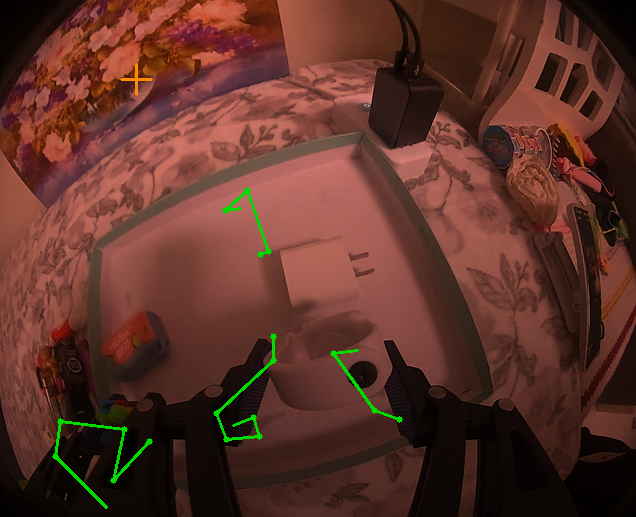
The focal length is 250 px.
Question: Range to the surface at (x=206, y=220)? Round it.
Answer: ~20 cm

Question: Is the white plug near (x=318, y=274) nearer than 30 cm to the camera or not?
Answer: yes

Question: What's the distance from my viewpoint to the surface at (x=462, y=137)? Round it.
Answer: ~23 cm

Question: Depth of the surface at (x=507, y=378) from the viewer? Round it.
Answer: ~15 cm

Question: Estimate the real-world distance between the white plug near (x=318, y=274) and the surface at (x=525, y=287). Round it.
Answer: ~19 cm

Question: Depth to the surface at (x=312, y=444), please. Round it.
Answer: ~14 cm

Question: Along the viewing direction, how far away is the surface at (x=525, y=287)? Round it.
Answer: ~17 cm

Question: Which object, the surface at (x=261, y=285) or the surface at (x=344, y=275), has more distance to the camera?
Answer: the surface at (x=261, y=285)

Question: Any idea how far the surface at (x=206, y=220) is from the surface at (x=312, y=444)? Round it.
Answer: ~20 cm

